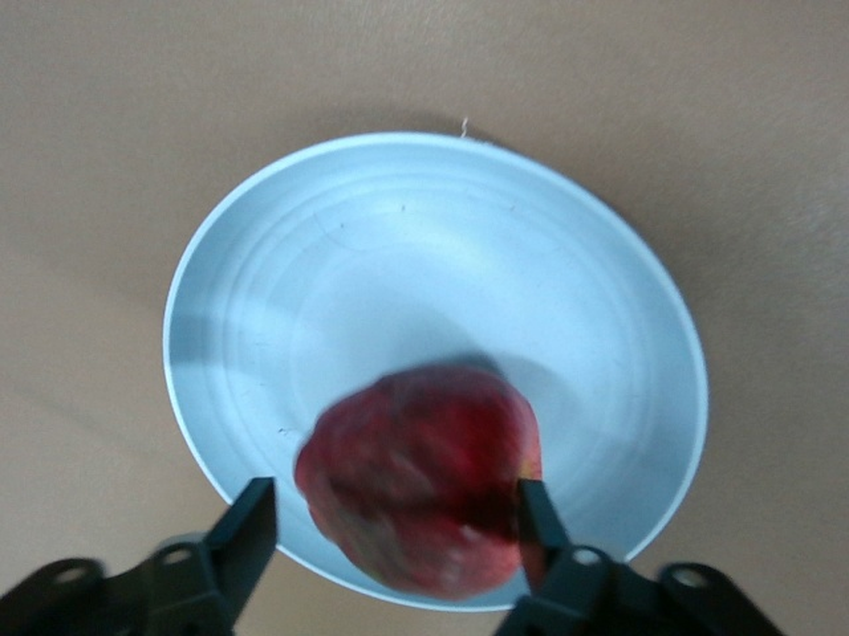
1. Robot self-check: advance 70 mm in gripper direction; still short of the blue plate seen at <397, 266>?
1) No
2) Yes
1
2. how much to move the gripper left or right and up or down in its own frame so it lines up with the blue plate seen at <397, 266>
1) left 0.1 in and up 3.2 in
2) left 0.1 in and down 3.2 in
1
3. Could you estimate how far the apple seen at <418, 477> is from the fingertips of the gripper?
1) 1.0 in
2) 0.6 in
1
